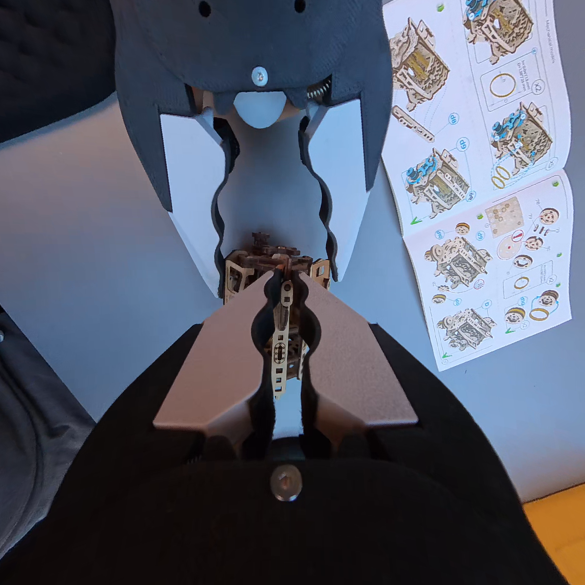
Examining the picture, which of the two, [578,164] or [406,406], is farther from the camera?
[578,164]

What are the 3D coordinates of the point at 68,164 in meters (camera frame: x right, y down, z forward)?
(-0.161, -0.091, 0.193)

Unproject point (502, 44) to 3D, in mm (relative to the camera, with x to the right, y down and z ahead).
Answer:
(149, -176, 194)

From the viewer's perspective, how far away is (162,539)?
4.3 cm

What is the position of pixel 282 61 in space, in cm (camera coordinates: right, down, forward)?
(-0.4, -8.2, 9.6)

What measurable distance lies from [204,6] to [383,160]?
159mm

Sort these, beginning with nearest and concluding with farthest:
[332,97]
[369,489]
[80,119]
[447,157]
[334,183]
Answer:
[369,489] < [332,97] < [334,183] < [80,119] < [447,157]

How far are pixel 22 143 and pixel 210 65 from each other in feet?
0.607

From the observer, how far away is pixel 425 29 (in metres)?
0.188

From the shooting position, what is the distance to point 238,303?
106 millimetres

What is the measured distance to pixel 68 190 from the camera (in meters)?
0.198

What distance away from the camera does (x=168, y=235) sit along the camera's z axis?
0.215 m

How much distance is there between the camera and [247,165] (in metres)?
0.204

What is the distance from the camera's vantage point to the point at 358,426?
6.4cm

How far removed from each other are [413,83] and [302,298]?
0.194 meters

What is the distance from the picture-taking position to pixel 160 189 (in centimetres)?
12.1

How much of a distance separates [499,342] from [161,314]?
1.088 ft

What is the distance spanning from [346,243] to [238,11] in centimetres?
10.2

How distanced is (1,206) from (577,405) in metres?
0.593

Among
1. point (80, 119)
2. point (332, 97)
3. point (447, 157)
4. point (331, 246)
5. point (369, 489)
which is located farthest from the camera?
point (447, 157)

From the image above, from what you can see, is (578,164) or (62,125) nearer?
(62,125)

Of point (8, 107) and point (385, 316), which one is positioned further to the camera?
point (385, 316)

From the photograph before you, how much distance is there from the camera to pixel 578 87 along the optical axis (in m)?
0.208
